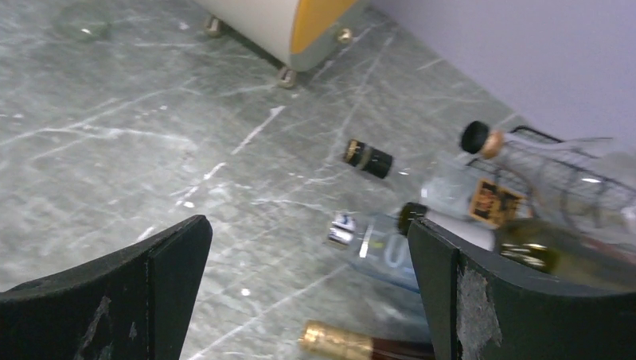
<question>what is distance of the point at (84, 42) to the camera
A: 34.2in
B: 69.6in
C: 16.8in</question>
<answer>C</answer>
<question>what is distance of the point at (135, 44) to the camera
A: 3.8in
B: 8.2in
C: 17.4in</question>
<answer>C</answer>
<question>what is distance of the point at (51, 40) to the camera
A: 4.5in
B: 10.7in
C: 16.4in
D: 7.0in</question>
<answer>C</answer>
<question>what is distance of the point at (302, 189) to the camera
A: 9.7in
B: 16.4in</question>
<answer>B</answer>
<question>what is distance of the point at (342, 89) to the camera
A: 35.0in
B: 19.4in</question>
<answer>B</answer>
